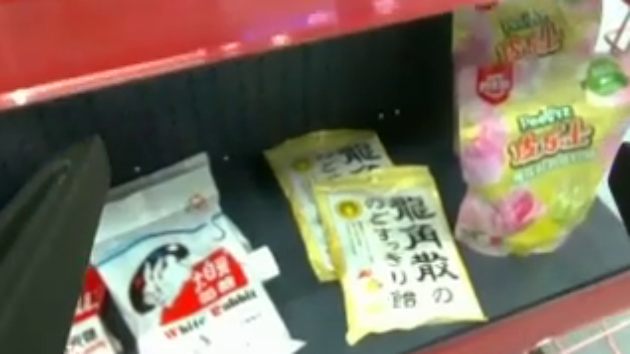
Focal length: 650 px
Distance from camera to point (316, 96): does it exceed 140cm? Format: JSON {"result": false}
Is point (408, 191) further back in the scene than point (118, 275)? Format: JSON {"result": true}
Please report the distance between the lens and point (318, 86). I need it in cm. Format: JSON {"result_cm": 70.8}
Compute the depth of point (130, 289) in camera coordinates. I need it in cm. Format: JSON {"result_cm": 56.6}
